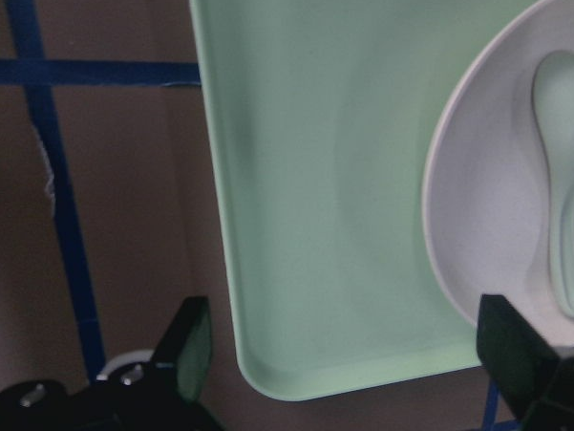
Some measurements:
Operator: Forward gap along the gripper's pointing direction between gripper tips and the spoon @ x=564, y=92, in meters?
Robot: 0.080 m.
Operator: What is the two-direction offset between the gripper axis and the spoon @ x=564, y=92, in meters?
Robot: Right 0.112 m, up 0.078 m.
